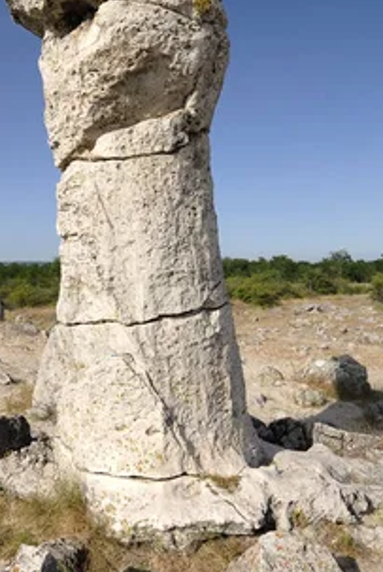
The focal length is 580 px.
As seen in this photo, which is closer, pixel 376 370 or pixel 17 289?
pixel 376 370

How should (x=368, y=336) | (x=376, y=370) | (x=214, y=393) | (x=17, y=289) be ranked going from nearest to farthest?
(x=214, y=393) < (x=376, y=370) < (x=368, y=336) < (x=17, y=289)

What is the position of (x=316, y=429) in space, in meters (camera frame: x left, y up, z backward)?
(-1.41, -1.63, -6.82)

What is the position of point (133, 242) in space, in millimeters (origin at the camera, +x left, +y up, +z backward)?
(474, 351, -4620)

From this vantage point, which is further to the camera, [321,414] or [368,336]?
[368,336]

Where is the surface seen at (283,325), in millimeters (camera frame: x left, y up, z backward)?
(-2909, -1240, -18830)

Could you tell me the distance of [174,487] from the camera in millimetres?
4493

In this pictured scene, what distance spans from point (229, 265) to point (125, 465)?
35.0 metres

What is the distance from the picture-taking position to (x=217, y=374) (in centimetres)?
483

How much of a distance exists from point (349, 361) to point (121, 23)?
7539 millimetres

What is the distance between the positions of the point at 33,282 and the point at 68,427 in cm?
2996

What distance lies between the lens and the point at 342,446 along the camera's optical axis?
6604mm

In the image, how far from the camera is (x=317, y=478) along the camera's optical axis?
4.81m

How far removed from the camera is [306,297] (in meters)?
27.0

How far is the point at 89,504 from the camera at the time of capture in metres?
4.59

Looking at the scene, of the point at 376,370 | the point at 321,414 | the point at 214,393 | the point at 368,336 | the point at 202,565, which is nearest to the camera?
the point at 202,565

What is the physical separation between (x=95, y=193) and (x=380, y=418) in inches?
225

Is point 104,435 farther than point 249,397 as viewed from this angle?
No

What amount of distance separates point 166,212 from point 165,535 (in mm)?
2420

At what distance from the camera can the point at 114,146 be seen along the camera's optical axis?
183 inches

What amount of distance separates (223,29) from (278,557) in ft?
13.0

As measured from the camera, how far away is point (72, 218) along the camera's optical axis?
191 inches

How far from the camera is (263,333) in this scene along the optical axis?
17.4m
